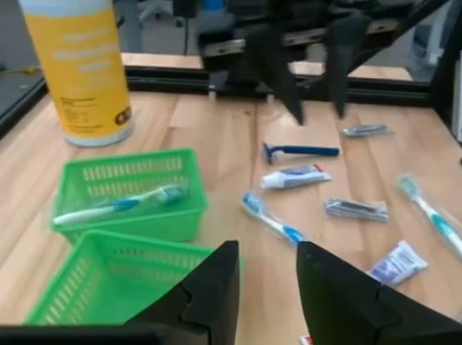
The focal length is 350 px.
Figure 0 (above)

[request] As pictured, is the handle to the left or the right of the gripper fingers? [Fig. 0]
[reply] right
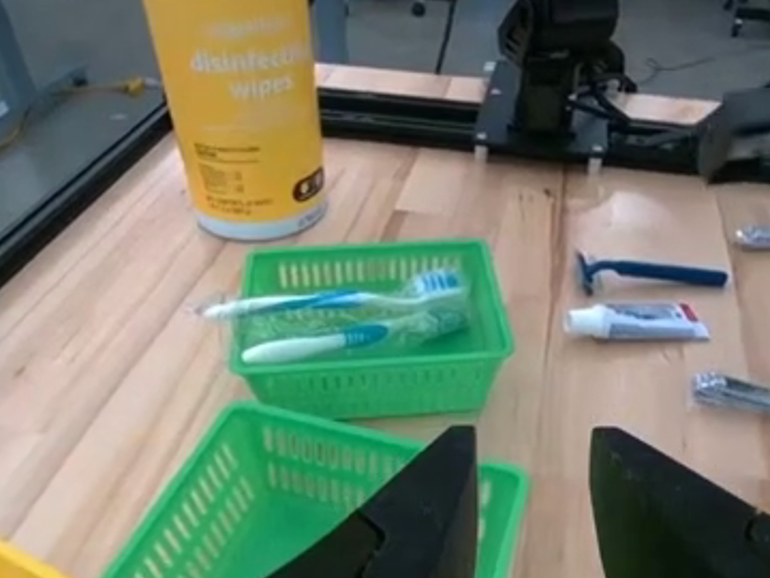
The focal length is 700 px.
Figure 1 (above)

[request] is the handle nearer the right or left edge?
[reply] right
